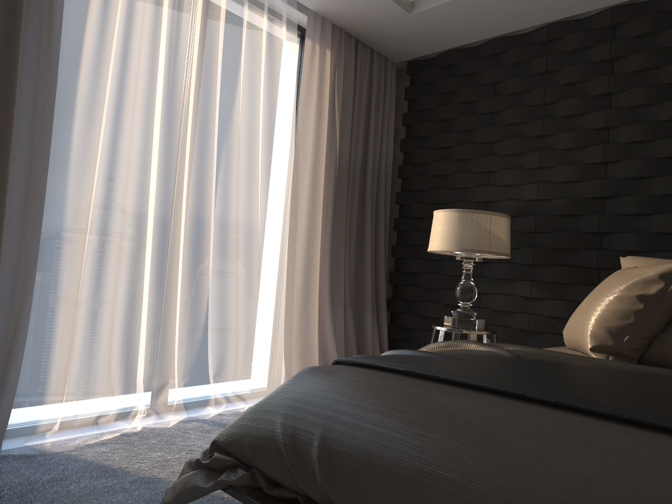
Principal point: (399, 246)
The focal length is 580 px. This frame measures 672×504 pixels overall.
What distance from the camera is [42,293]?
245 cm

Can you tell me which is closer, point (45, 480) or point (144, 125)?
point (45, 480)

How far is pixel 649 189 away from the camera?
10.1 feet

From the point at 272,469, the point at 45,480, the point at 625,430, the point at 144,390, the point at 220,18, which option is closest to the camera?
the point at 625,430

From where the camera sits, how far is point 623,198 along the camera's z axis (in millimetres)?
3157

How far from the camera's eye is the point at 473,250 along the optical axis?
301 centimetres

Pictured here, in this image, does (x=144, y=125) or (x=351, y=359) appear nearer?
(x=351, y=359)

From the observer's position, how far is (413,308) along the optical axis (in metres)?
4.14

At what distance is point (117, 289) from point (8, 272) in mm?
528

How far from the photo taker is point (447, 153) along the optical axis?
4.08 meters

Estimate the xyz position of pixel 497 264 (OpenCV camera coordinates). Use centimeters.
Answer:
(62, 11, 366)

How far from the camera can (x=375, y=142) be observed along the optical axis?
4.29 metres

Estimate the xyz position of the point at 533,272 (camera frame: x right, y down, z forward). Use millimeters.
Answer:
(816, 161, 3522)

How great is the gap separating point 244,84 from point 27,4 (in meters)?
1.17

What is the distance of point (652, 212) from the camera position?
3.04 meters

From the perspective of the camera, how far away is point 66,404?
8.52 feet

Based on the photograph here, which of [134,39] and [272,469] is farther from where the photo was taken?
[134,39]

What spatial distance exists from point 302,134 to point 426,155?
3.13 feet

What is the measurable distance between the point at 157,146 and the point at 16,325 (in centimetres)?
102

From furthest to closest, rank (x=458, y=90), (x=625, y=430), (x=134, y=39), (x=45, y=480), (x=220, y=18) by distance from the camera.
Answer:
(x=458, y=90) → (x=220, y=18) → (x=134, y=39) → (x=45, y=480) → (x=625, y=430)

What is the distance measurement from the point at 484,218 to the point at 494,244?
0.48 ft

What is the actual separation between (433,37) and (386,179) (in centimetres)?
107

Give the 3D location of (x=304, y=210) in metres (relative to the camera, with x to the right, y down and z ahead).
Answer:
(-0.61, -0.23, 3.71)
